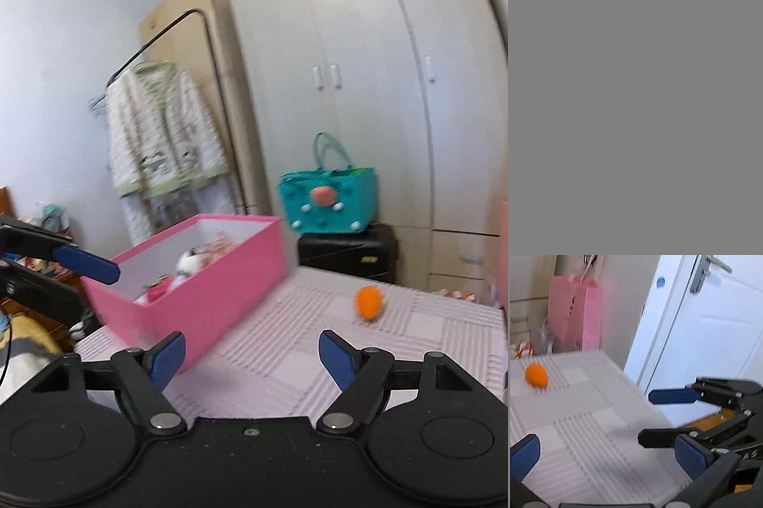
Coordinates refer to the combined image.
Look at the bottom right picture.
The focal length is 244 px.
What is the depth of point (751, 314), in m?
1.037
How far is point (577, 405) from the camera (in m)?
0.454
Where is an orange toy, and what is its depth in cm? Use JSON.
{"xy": [537, 375], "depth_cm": 45.0}
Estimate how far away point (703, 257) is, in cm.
67.2
